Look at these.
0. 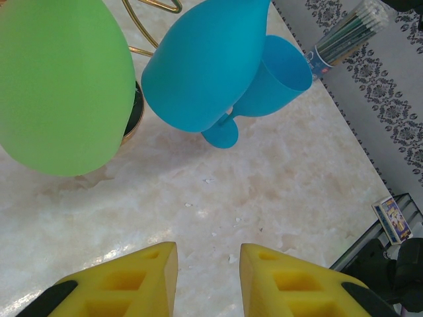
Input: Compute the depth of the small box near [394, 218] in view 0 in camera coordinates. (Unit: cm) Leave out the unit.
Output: 54.3
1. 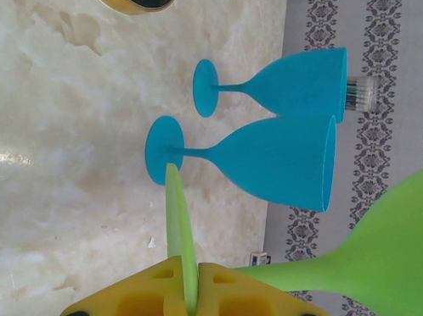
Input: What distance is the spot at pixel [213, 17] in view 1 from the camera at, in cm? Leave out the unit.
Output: 44.0
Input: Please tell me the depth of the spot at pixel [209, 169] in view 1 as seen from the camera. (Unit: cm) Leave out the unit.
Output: 46.5
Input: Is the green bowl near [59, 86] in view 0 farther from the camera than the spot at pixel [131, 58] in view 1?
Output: No
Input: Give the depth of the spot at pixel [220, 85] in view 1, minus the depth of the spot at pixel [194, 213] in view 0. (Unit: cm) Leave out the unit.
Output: 11.4
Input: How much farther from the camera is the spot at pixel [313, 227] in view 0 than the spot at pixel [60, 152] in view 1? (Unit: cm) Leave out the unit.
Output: 22.2
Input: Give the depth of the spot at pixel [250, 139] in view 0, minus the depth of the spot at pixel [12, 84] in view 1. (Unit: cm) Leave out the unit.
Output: 27.0
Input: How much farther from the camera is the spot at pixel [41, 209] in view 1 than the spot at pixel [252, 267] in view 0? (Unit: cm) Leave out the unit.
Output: 14.9
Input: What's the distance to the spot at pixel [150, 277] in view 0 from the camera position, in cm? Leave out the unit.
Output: 6.6
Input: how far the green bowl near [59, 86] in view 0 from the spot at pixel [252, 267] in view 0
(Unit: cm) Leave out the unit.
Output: 11.1
